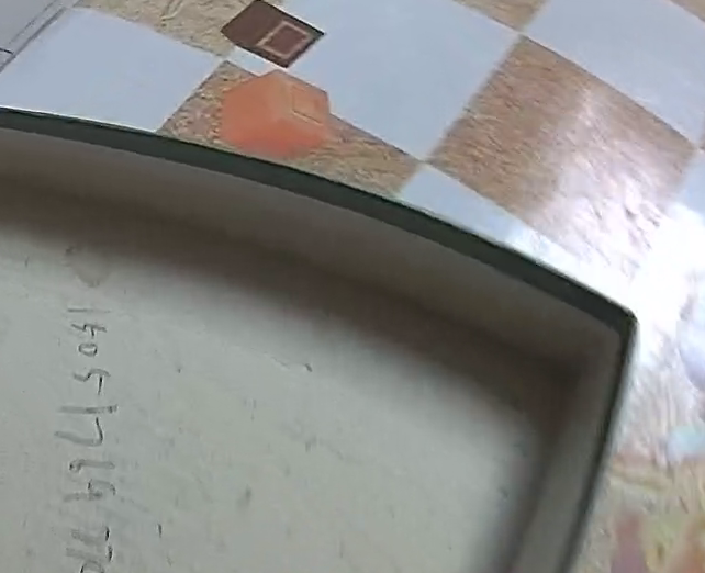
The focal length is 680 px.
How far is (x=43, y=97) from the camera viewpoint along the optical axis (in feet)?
0.61

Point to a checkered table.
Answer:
(684, 71)

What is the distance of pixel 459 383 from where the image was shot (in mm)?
149

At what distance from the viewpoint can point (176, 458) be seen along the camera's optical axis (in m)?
0.14

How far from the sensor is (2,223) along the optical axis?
162 millimetres

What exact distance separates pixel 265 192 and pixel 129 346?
0.05 m

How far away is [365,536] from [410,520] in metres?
0.01

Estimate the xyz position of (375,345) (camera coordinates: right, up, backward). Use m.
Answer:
(0.005, -0.013, -0.151)

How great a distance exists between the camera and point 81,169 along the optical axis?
0.15m

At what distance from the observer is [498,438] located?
14.5cm

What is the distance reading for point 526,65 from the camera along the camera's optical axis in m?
0.20

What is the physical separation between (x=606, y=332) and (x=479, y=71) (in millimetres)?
99

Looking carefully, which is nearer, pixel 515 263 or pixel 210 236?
pixel 515 263

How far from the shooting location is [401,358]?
0.15 m

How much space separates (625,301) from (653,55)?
0.10 meters

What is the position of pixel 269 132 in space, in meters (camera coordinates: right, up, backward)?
(-0.020, 0.043, -0.182)

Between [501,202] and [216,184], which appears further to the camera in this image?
[501,202]

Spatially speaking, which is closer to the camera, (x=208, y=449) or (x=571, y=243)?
(x=208, y=449)
